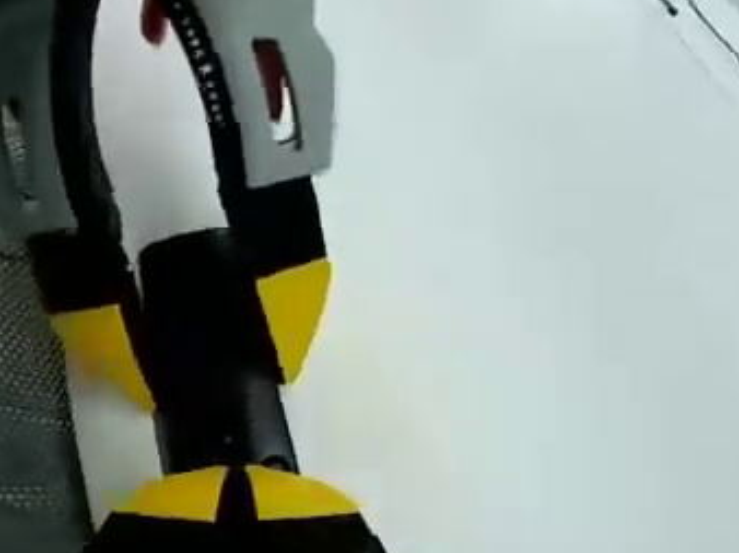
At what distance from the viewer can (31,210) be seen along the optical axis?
3.24 inches

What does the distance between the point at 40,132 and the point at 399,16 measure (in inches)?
9.42

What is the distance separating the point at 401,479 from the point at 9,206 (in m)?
0.141

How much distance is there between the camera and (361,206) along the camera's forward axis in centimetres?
18.6

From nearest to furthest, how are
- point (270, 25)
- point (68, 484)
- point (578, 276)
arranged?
point (270, 25), point (68, 484), point (578, 276)

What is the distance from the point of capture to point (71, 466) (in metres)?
0.125

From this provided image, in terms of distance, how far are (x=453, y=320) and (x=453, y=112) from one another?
0.110m

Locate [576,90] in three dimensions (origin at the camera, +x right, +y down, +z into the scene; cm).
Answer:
(14.0, -11.3, 25.8)

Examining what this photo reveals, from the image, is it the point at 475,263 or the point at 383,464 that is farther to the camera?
the point at 475,263

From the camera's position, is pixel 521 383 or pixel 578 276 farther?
pixel 578 276

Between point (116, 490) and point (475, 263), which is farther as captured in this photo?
point (475, 263)

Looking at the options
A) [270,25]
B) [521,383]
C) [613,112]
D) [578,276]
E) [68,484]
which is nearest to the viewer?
[270,25]

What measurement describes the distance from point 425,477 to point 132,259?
13.4cm

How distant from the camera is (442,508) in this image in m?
0.143

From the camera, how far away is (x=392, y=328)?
0.167 metres

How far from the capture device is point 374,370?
159 mm

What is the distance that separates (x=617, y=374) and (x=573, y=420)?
33 mm

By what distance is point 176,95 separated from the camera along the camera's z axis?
0.196m

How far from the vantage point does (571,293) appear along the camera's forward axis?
19.0 centimetres

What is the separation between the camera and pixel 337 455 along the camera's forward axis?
14.4cm

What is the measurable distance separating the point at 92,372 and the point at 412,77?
20.6 cm

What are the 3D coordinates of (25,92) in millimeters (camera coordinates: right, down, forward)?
(-69, -40, 71)

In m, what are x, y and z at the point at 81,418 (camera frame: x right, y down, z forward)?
(-0.095, 0.051, 0.130)
